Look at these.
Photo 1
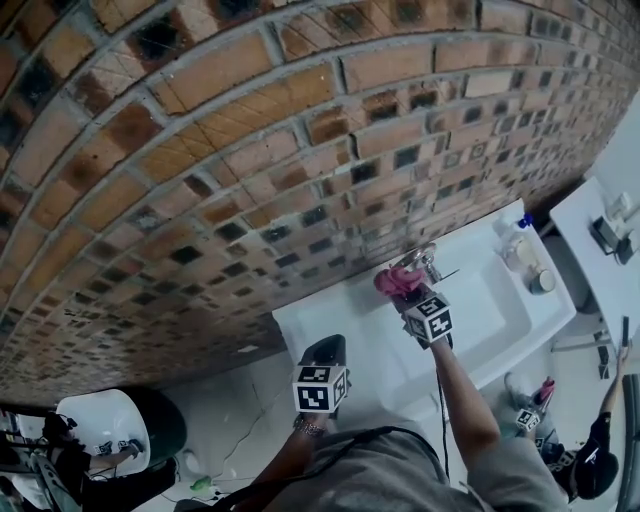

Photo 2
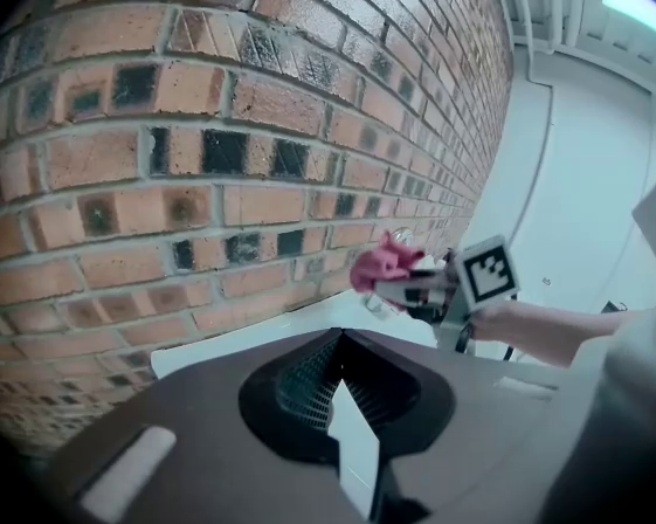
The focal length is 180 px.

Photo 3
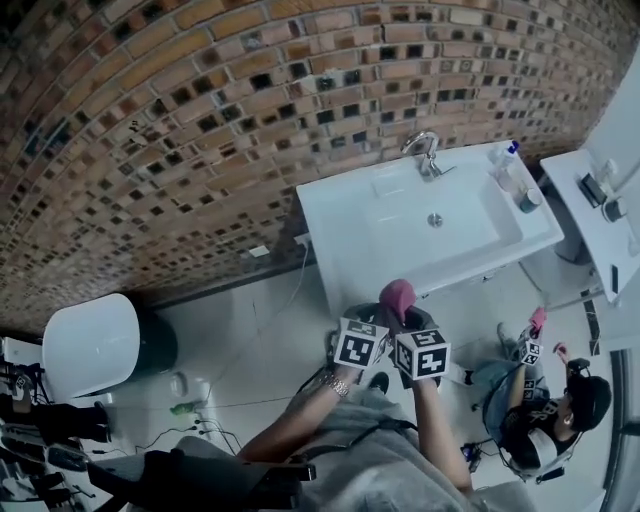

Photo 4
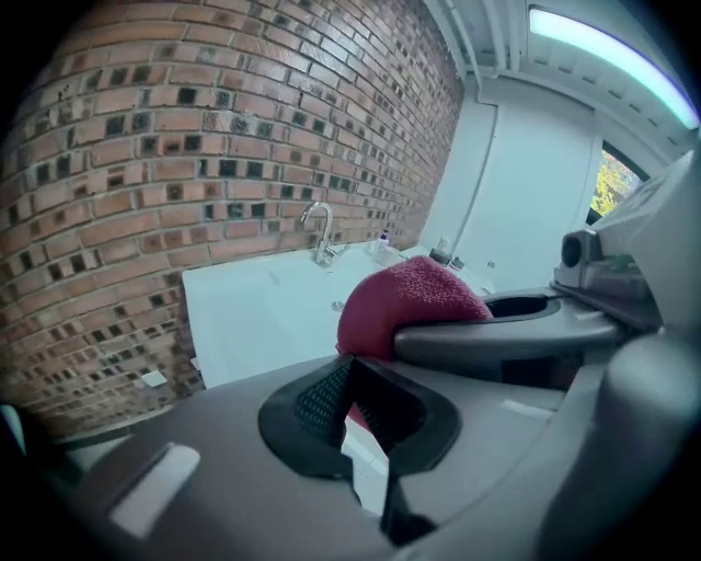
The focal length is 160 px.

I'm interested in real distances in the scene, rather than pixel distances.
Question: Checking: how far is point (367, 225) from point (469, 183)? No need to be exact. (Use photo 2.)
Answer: Around 31 in, point to point.

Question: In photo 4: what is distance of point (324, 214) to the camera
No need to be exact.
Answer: About 26 in.

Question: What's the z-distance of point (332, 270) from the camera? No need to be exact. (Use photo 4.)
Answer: I'd say 27 in.

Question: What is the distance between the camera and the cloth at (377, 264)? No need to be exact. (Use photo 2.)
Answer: Depth: 10 in.

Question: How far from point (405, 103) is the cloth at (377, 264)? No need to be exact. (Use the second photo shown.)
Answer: They're about 12 in apart.

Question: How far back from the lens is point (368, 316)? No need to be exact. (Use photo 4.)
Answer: It's 4 in away.

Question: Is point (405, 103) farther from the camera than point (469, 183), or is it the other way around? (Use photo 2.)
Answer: Point (469, 183) is farther.

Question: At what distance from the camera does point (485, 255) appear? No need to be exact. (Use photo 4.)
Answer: I'd estimate 50 in.

